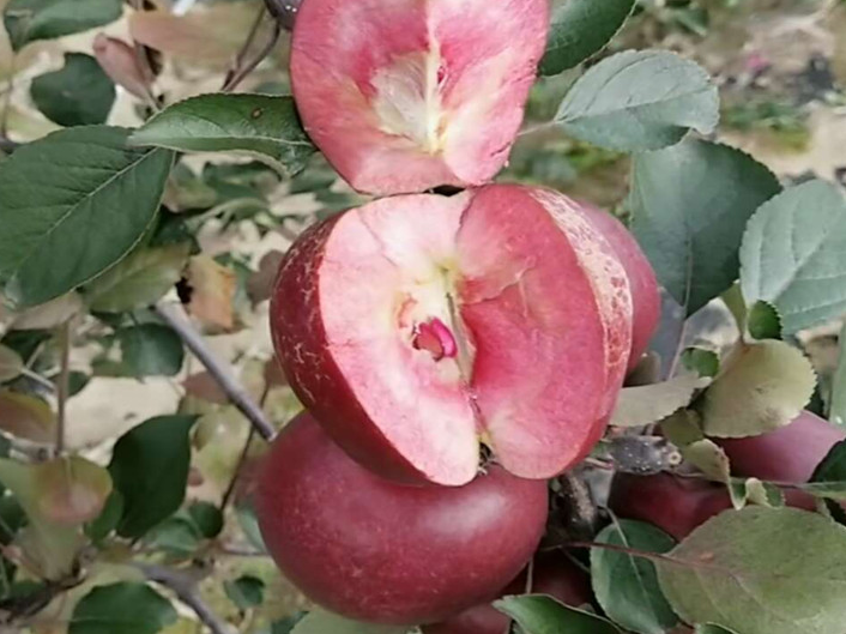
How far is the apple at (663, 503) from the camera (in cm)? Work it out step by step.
Endpoints: (611, 489), (730, 507)
Actual size ≈ 3.7 cm
Apparent size = √((730 - 611)² + (507 - 489)²) = 120 px
Focal length ≈ 1180 px
Depth = focal length × actual size / apparent size = 1180 × 3.7 / 120 = 36.4 cm
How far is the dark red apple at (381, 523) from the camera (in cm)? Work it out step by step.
Endpoints: (258, 470), (536, 549)
Actual size ≈ 8.2 cm
Apparent size = √((536 - 258)² + (549 - 470)²) = 289 px
Depth = focal length × actual size / apparent size = 1180 × 8.2 / 289 = 33.5 cm
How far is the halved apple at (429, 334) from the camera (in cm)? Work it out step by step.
Endpoints: (270, 329), (633, 329)
Actual size ≈ 9.1 cm
Apparent size = 633 - 270 = 363 px
Depth = focal length × actual size / apparent size = 1180 × 9.1 / 363 = 29.6 cm
